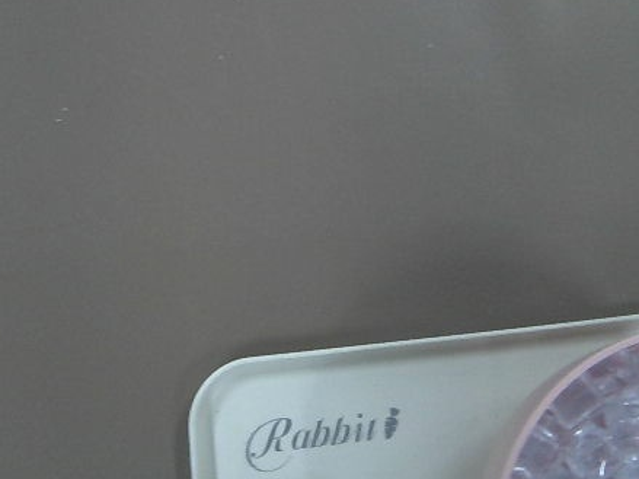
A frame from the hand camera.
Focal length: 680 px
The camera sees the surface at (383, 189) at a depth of 41 cm.
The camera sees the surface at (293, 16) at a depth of 42 cm.
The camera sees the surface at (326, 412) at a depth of 38 cm.
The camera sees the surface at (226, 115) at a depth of 40 cm.
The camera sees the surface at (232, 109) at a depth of 40 cm.
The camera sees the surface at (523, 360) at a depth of 40 cm.
